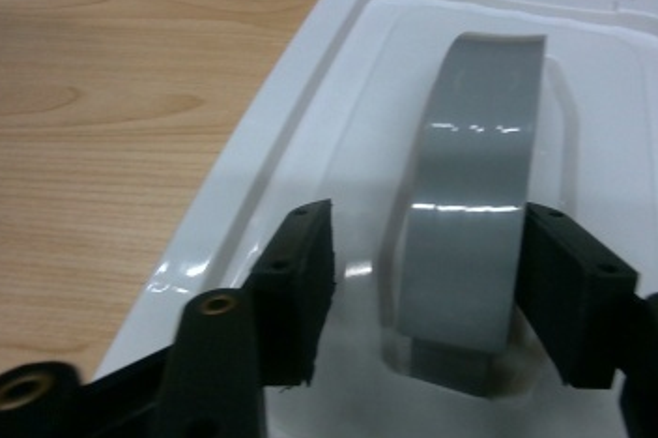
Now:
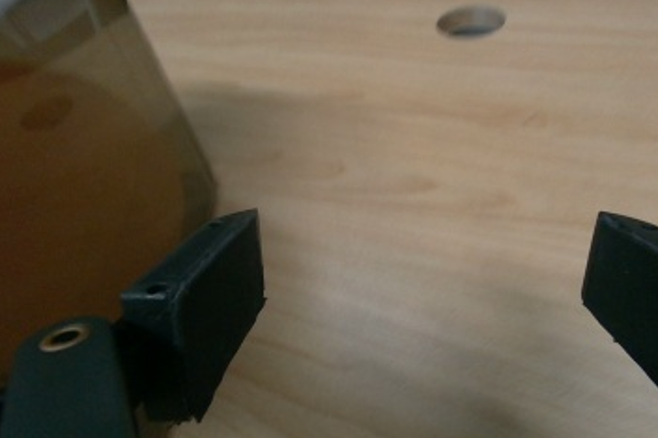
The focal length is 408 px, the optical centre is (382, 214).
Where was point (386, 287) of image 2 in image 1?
[136, 235]
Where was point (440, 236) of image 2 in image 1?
[205, 162]
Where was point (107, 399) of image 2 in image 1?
on the gripper
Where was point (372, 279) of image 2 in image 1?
[118, 229]
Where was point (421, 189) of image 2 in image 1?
[182, 109]
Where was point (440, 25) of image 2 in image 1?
out of view
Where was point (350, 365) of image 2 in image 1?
[87, 343]
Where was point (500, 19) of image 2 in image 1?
out of view
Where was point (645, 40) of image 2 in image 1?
out of view
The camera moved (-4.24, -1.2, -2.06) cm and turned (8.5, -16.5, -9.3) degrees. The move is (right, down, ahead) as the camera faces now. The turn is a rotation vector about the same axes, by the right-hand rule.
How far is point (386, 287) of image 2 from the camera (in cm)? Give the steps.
In image 1: (136, 235)
Lens distortion: small
Corrected for the turn = (136, 235) rotated by (-8.5, 16.5, 9.3) degrees = (269, 263)
Parallax in x = 269 - 386 = -117 px
Pixels from centre = 269 - 382 = -113 px
Depth = (focal length * move right - pixels from centre * move ahead) / parallax = (408 * (-4.24) - (-113) * (-2.06)) / (-117) = (-1729.92 - 232.78) / (-117) = -1962.7 / (-117) = 16.8 cm
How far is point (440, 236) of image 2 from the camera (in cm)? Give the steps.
In image 1: (205, 162)
Lens distortion: small
Corrected for the turn = (205, 162) rotated by (-8.5, 16.5, 9.3) degrees = (338, 208)
Parallax in x = 338 - 440 = -102 px
Pixels from centre = 338 - 382 = -44 px
Depth = (focal length * move right - pixels from centre * move ahead) / parallax = (408 * (-4.24) - (-44) * (-2.06)) / (-102) = (-1729.92 - 90.64) / (-102) = -1820.56 / (-102) = 17.8 cm
